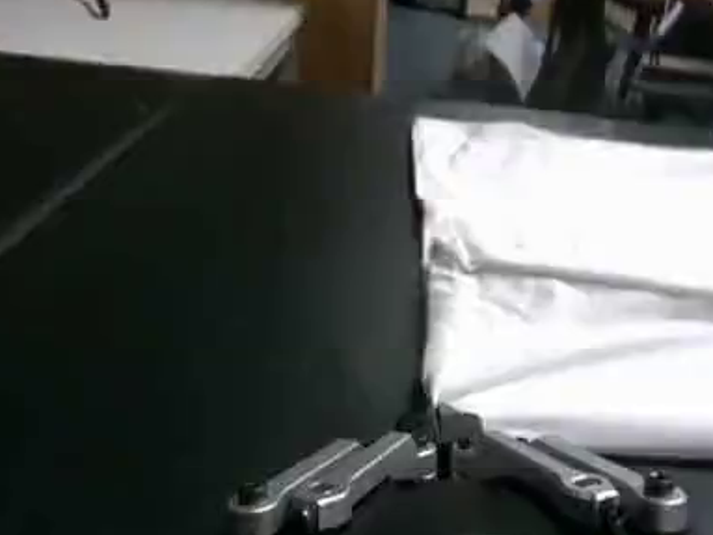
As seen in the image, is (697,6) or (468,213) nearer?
(468,213)

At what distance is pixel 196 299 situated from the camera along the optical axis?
297 mm

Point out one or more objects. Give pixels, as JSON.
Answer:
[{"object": "long band", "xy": [710, 388]}]

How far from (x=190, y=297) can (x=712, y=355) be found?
239mm

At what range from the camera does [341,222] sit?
36.8cm

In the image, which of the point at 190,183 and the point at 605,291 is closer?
the point at 605,291

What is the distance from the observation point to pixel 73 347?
26.4cm

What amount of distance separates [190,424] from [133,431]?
0.02 m

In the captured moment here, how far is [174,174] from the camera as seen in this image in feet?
1.35

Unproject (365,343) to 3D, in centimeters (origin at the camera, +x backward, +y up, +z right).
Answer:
(-27.4, -3.4, 0.5)

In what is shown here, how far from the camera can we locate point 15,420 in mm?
230

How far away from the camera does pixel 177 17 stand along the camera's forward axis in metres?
0.87

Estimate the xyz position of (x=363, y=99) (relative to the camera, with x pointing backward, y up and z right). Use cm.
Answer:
(-57.6, 15.6, 0.8)

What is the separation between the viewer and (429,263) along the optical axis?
329mm

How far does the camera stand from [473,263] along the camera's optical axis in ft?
1.07

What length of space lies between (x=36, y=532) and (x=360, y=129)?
382mm

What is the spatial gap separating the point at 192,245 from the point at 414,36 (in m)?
4.72

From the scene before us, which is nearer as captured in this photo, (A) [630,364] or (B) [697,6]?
(A) [630,364]
